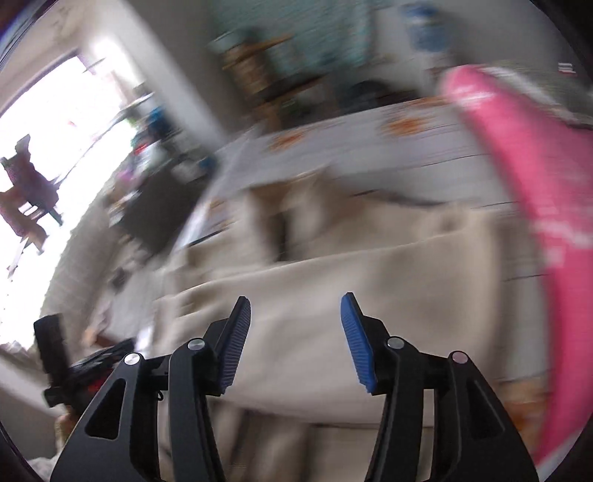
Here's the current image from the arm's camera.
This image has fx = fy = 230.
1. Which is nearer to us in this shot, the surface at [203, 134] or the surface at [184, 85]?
The surface at [184, 85]
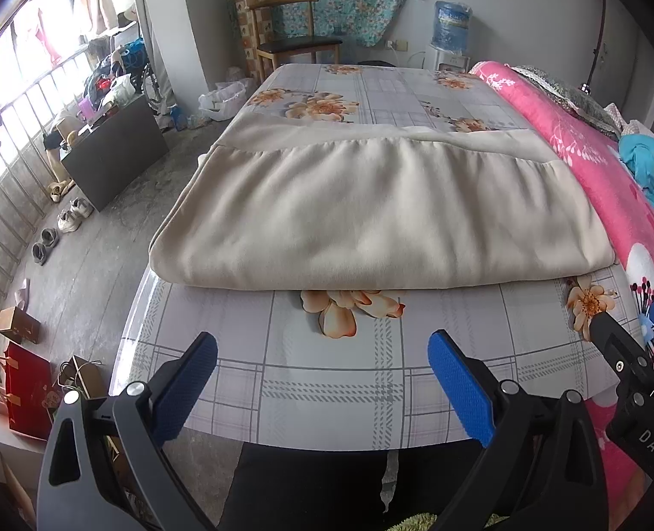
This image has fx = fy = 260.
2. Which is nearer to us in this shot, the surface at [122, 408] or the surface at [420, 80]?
The surface at [122, 408]
